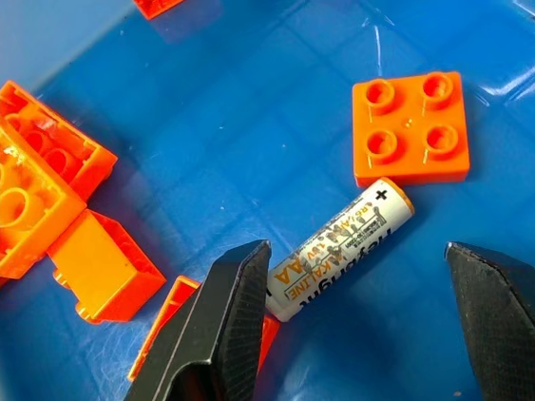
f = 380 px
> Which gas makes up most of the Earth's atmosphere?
Nitrogen makes up most of the Earth's atmosphere.
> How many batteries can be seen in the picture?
There is one battery.
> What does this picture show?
It shows a gripper's dark fingers on either side of a small battery, with orange toy bricks around it on a blue surface.
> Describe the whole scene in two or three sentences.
A white AA battery with gold and black printing lies on a shiny blue surface, between two dark gripper fingers. Several bright orange toy building bricks are scattered around it, with a cluster on the left and one lying studs-up near the battery's plus end.
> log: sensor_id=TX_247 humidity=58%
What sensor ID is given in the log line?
The sensor ID is TX_247.
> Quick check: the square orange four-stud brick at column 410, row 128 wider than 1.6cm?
Yes.
